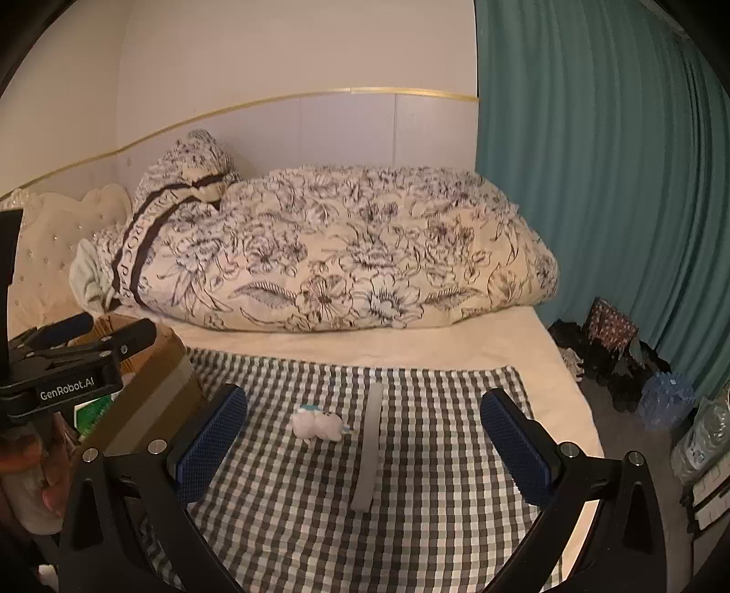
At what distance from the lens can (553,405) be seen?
1.163 ft

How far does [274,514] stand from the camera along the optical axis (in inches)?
9.92

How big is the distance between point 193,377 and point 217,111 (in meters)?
1.29

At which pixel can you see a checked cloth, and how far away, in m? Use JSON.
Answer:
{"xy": [434, 479], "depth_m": 0.289}

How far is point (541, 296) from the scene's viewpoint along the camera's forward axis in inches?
22.92

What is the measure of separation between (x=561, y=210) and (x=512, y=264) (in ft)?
2.82

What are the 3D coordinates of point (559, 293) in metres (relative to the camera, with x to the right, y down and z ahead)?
(1.080, -0.074, 1.291)

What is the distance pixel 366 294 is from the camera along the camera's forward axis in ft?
1.68

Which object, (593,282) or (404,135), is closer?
(404,135)

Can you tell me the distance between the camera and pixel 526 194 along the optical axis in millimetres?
1039

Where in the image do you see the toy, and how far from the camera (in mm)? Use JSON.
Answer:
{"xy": [320, 424], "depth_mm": 330}

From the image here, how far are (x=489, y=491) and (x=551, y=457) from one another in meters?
0.28

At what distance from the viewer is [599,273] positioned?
1176mm

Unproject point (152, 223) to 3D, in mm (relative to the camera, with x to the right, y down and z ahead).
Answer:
(-511, -200, 516)

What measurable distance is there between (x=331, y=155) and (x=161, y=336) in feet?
3.33

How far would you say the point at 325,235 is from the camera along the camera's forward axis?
22.62 inches

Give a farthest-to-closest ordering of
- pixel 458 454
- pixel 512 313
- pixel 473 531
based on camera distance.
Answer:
pixel 512 313, pixel 458 454, pixel 473 531

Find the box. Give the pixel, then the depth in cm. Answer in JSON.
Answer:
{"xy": [155, 402], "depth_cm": 25.9}

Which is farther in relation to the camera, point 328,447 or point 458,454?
point 328,447

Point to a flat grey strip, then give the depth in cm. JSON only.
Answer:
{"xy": [371, 449], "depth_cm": 33.1}

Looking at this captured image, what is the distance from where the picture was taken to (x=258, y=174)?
1127 mm

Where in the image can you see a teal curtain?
[593, 183]
